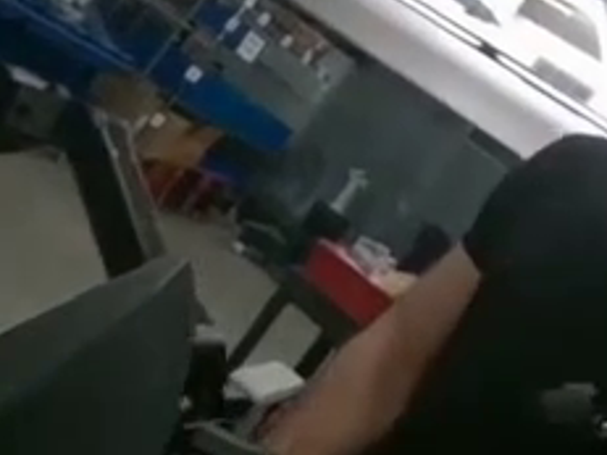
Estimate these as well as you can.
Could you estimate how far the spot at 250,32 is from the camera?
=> 230.8 in, roughly.
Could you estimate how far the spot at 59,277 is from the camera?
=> 173.3 in, roughly.
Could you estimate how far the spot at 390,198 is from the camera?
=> 223.8 in, roughly.
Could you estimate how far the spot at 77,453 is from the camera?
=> 3.4 in, roughly.
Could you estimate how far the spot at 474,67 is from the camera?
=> 216.0 in, roughly.
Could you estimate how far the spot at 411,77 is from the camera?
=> 221.4 in, roughly.
